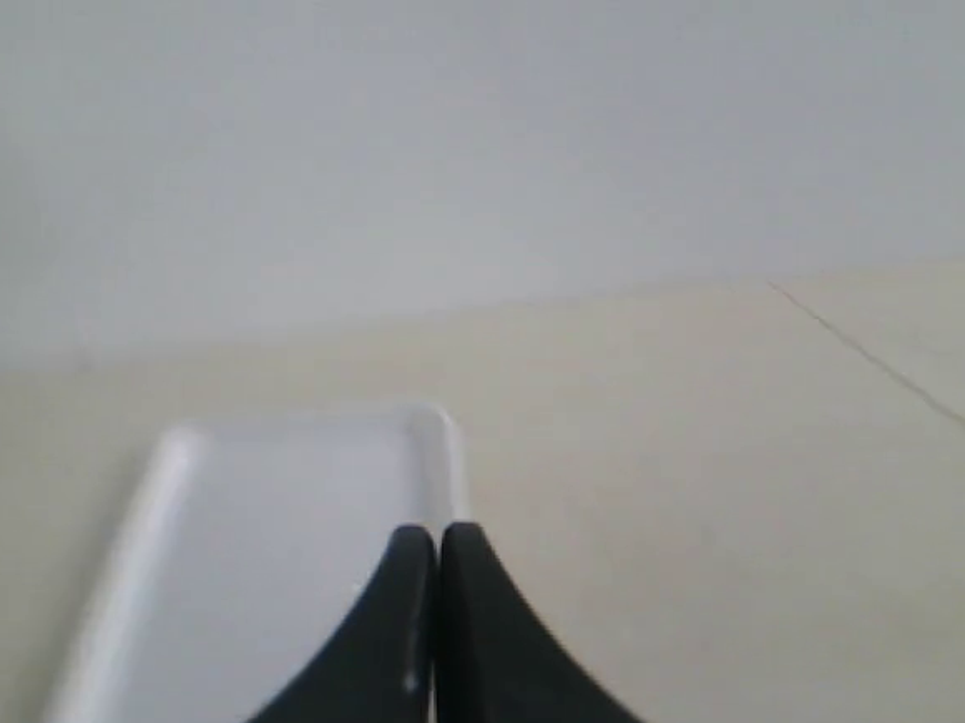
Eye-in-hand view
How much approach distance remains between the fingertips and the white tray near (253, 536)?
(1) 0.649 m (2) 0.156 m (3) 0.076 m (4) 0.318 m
4
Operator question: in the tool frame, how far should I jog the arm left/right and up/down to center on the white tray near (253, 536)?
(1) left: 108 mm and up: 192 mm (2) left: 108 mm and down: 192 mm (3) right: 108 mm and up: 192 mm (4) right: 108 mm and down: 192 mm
2
